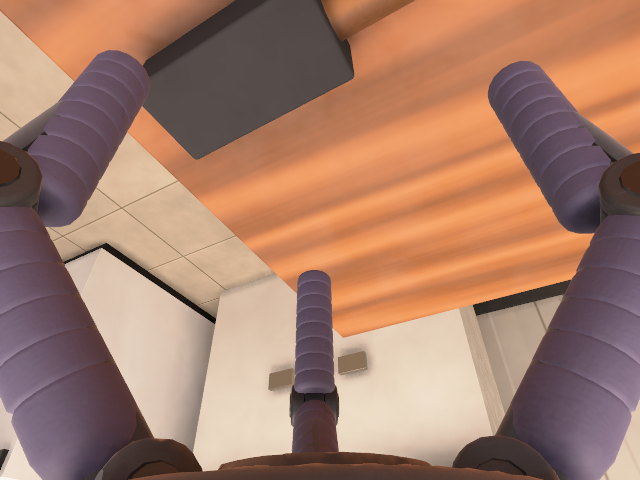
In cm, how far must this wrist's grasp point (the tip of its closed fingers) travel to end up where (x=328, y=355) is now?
6.6

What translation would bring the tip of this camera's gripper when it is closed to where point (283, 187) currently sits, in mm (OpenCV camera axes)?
(-23, -11, 134)

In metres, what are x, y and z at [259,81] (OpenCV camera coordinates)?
(-0.026, -0.068, 0.176)

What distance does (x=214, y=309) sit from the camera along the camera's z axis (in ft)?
6.813

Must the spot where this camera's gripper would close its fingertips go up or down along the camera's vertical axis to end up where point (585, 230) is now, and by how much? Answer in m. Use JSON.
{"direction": "down", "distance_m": 0.021}

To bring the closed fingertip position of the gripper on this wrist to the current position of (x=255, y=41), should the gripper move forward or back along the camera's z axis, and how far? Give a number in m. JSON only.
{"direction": "forward", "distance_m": 0.035}

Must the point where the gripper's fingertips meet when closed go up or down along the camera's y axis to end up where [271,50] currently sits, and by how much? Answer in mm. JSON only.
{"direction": "up", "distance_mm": 54}

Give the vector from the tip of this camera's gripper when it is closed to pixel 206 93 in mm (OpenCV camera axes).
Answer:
(-49, -41, 52)

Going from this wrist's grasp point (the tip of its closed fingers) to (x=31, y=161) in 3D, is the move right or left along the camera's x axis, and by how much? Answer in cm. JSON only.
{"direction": "left", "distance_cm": 4.7}

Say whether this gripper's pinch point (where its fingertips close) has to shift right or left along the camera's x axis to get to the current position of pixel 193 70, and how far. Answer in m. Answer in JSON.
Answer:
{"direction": "left", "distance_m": 0.052}

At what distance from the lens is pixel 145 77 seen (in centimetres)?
10.1

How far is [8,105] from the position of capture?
120.6 centimetres

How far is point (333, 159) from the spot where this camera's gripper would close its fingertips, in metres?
0.121

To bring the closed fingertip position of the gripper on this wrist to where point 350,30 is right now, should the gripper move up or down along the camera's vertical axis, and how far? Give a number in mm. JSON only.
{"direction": "up", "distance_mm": 63}

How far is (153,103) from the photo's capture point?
0.600ft

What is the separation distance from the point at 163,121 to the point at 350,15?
0.095 meters

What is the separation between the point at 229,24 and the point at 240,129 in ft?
0.153

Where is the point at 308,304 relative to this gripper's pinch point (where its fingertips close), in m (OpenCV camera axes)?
(-0.004, 0.047, 0.027)

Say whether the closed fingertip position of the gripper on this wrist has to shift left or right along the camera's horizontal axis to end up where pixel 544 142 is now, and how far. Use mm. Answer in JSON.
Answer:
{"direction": "right", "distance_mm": 46}

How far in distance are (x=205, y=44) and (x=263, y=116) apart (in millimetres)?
38
